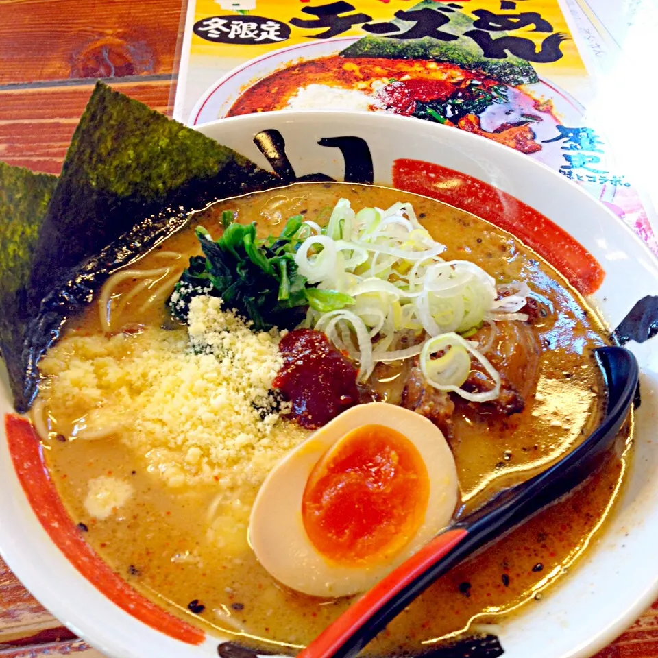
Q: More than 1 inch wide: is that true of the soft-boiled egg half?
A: yes
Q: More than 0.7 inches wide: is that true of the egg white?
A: yes
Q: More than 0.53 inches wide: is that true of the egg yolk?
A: yes
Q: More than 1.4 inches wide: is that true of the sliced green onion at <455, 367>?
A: no
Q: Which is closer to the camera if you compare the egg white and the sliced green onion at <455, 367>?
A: egg white
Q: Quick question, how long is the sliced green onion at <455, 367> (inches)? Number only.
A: 0.9
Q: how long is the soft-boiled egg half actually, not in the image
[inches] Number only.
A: 2.0
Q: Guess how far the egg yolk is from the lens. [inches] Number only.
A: 7.3
